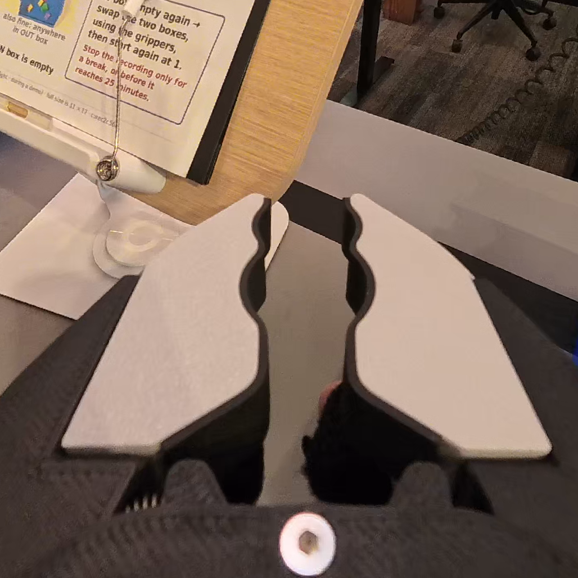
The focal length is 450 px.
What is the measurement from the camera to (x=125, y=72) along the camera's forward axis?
0.214 metres

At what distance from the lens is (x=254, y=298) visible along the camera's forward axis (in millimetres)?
103

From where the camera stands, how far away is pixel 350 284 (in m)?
0.108

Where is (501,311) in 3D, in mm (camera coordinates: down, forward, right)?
(4, 86, 41)

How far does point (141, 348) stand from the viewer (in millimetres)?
81

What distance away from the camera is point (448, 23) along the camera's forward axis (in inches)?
96.84

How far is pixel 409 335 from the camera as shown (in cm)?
8.2

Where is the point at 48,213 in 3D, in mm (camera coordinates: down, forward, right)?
(-73, 428, -224)

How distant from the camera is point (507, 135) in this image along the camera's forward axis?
6.262 feet

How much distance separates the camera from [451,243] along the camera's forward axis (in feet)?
1.287

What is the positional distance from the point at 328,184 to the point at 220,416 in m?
0.391

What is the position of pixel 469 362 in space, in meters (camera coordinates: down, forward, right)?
(0.012, 0.077, 0.030)

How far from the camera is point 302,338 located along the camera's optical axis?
35.2 centimetres
